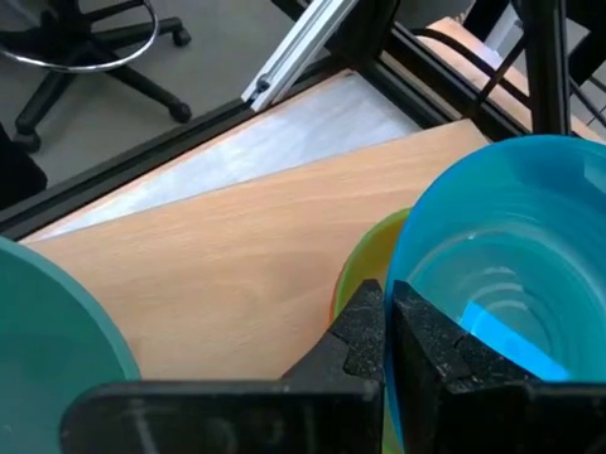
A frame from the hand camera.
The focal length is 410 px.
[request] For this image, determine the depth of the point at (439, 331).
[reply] Maybe 7.3 centimeters.
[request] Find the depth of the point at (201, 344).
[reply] Roughly 20.1 centimeters from the viewpoint.
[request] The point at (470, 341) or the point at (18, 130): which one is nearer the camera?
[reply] The point at (470, 341) is in front.
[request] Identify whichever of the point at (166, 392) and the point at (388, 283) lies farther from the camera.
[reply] The point at (388, 283) sits farther back.
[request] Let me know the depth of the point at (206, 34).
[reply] The point at (206, 34) sits about 151.1 centimeters away.
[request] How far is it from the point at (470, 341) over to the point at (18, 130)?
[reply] It comes to 134.4 centimeters.
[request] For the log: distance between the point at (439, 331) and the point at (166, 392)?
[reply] My estimate is 5.2 centimeters.
